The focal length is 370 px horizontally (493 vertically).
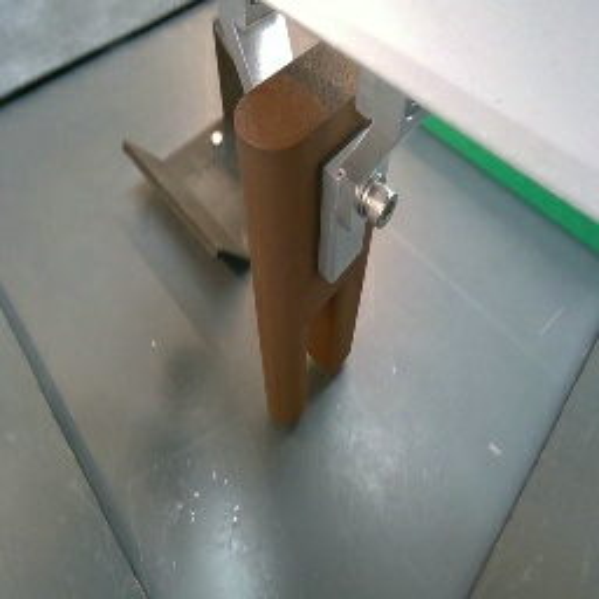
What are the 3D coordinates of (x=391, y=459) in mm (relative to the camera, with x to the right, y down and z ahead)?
(61, 73, 222)

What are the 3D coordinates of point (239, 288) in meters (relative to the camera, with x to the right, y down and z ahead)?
(-0.040, -0.006, 0.274)

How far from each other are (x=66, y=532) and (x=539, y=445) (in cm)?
27.2

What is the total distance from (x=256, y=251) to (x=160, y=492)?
0.464 ft

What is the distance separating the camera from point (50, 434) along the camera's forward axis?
8.25 inches

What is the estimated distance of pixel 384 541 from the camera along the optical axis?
20.3 centimetres

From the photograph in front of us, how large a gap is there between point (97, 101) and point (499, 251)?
1.297 feet

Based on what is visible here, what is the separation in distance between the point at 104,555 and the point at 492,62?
0.219m

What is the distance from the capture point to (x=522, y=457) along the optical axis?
223mm

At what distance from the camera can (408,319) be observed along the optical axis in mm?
265

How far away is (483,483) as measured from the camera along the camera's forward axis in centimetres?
21.6

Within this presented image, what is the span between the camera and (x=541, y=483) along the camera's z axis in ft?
0.672

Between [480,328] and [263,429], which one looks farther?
[480,328]

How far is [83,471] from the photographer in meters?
0.217

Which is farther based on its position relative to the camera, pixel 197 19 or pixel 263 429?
pixel 197 19

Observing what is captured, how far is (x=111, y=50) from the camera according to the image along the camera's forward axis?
41.2 cm

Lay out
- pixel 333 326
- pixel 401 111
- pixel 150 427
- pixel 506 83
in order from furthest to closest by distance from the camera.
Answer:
1. pixel 150 427
2. pixel 333 326
3. pixel 401 111
4. pixel 506 83

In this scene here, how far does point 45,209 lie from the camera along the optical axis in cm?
30.6

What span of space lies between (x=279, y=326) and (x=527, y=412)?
184mm

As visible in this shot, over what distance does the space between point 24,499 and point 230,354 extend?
0.408 ft

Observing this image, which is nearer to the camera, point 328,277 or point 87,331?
point 328,277

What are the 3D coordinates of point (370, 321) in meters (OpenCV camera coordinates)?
(0.056, 0.012, 0.263)

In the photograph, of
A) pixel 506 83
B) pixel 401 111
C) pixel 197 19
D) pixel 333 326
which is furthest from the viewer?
pixel 197 19
